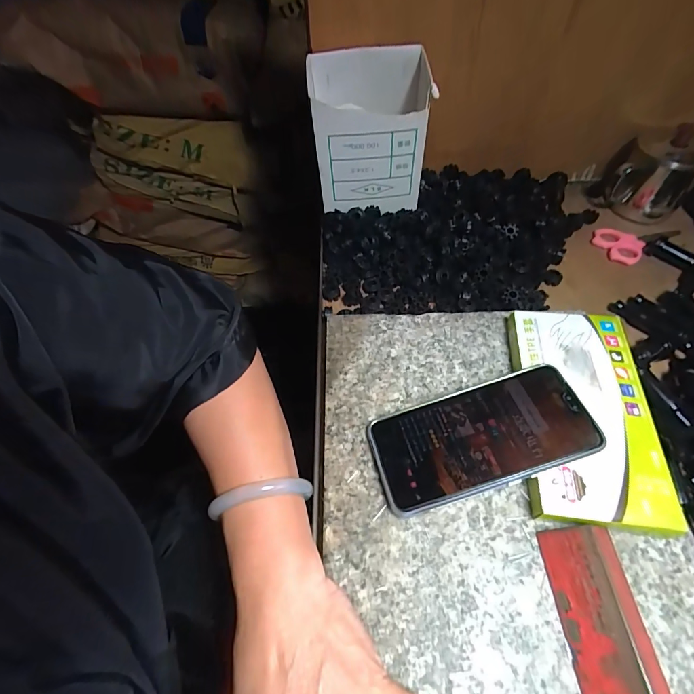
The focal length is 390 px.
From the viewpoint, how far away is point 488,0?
36.3 centimetres

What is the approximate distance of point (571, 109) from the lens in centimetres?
46.4

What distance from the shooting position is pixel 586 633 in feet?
0.775

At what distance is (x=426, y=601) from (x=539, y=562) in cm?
8.2

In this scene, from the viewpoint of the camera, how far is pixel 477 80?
43.6cm

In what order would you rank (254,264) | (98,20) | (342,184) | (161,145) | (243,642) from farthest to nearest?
(254,264) > (161,145) > (98,20) > (342,184) > (243,642)

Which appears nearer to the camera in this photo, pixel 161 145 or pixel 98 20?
pixel 98 20

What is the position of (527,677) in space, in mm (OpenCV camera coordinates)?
(107, 195, 234)

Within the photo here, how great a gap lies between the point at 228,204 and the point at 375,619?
0.997 m

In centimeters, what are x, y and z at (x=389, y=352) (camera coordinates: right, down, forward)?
(3.9, 0.5, 35.8)

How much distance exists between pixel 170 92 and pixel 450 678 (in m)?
0.976

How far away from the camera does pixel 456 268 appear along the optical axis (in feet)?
1.376

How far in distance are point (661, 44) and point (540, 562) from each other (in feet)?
1.717

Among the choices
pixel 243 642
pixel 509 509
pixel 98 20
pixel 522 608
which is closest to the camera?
pixel 243 642

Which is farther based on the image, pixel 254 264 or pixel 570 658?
pixel 254 264

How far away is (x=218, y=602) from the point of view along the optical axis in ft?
1.268

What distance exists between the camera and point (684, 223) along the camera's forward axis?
1.602ft

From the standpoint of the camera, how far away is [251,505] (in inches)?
9.77

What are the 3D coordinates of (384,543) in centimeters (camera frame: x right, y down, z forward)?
(2.7, 13.6, 27.3)

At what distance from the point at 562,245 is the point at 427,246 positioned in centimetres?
17.8

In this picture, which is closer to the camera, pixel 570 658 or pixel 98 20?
pixel 570 658

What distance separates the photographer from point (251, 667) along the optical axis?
0.217m

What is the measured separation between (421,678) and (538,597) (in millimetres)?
90
